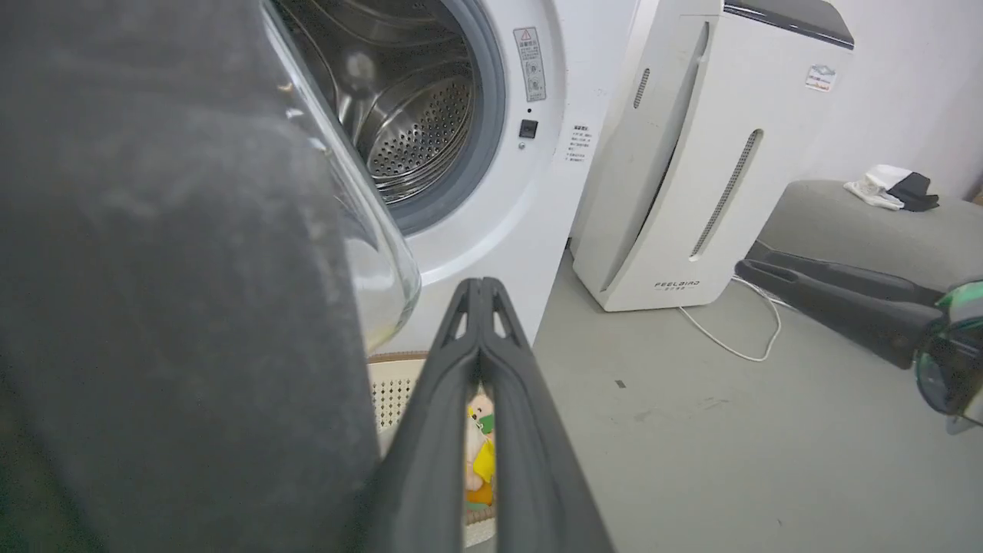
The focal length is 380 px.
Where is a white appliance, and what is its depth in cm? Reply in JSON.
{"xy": [746, 58], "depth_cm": 65.5}
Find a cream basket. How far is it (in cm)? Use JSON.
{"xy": [394, 367], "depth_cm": 56.2}
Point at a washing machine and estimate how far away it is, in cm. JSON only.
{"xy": [472, 193], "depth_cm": 50.6}
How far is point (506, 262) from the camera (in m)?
0.561
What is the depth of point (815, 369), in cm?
90.2
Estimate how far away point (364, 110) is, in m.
0.692
